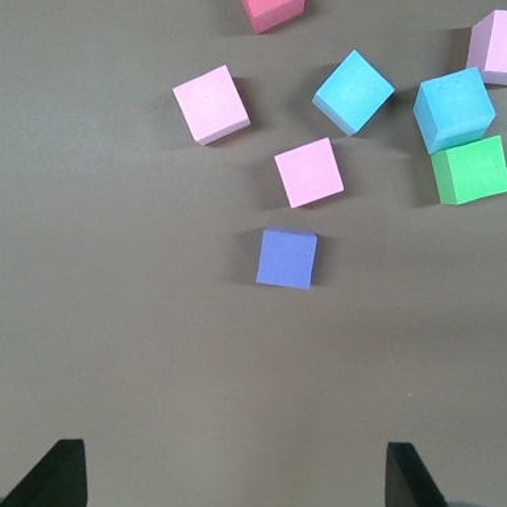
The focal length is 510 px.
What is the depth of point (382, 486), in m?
0.692
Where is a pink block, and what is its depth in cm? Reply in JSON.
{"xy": [208, 98], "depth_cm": 54.6}
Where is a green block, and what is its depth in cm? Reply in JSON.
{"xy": [469, 170], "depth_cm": 54.9}
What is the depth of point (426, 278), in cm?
63.7
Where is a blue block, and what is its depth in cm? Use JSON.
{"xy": [454, 111], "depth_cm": 53.9}
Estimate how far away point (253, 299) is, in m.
0.647
